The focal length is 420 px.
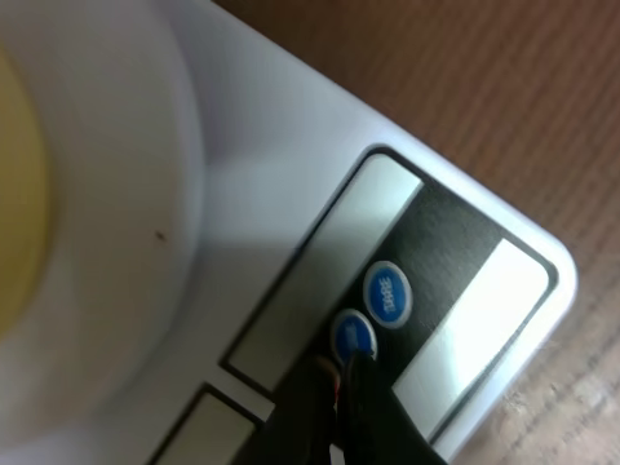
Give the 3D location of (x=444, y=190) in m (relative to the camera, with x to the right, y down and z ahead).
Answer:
(0.032, -0.010, 0.097)

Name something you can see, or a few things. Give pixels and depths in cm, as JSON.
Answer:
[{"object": "white scale", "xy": [270, 168], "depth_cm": 10.3}]

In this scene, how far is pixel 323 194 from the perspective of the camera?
0.101 m

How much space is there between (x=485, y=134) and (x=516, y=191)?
0.018 metres

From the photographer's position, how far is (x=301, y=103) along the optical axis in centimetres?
10.2

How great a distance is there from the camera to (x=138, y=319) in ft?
0.322

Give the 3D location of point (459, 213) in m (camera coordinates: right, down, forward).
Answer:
(0.035, -0.004, 0.097)

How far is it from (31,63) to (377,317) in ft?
0.319

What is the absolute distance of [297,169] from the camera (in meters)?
0.102

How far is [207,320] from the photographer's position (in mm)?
106

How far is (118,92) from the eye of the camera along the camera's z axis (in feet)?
0.312

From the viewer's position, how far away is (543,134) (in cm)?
11.1

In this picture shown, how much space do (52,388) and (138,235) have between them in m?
0.043

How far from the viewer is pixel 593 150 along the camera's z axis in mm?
108

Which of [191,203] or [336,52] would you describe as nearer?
[191,203]

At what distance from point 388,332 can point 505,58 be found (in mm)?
82

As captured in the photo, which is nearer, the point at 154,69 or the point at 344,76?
the point at 154,69
